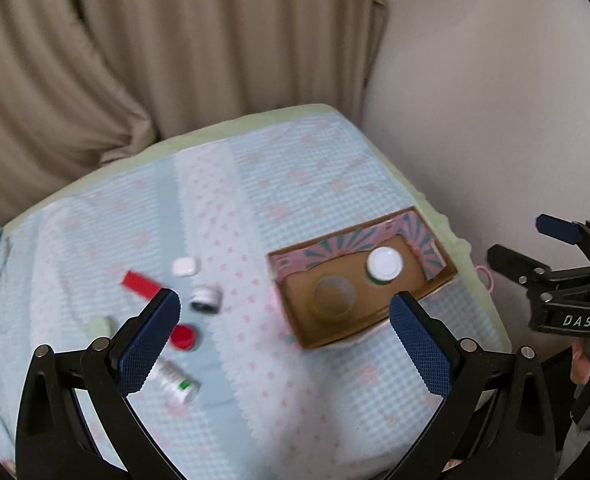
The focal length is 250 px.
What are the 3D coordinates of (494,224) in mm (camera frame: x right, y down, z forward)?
(566, -33, 535)

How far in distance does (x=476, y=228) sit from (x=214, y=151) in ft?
2.694

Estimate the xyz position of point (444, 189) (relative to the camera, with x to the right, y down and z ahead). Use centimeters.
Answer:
(48.6, -15.7, 69.2)

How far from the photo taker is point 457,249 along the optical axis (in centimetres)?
51.4

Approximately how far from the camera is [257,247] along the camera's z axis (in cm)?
52.4

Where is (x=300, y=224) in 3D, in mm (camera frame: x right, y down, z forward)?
(13, -34, 549)

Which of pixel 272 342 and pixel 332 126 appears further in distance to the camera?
pixel 332 126

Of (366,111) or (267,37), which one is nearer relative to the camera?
(267,37)

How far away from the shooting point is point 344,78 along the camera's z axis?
809 mm

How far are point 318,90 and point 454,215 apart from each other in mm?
699

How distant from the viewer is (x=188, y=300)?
46.1 centimetres

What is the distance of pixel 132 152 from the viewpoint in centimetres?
69.4

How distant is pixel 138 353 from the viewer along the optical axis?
2.71 inches

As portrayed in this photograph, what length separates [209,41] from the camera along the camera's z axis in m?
0.552

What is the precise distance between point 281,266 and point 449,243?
0.408m

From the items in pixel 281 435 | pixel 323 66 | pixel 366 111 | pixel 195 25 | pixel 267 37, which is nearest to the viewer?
pixel 281 435

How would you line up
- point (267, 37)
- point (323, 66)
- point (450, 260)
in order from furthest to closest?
1. point (323, 66)
2. point (267, 37)
3. point (450, 260)

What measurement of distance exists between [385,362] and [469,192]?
542mm

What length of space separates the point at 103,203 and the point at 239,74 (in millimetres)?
619

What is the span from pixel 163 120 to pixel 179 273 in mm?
580

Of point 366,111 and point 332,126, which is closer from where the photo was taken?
point 332,126

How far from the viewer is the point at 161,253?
50.9cm

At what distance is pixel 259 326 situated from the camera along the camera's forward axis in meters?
0.441
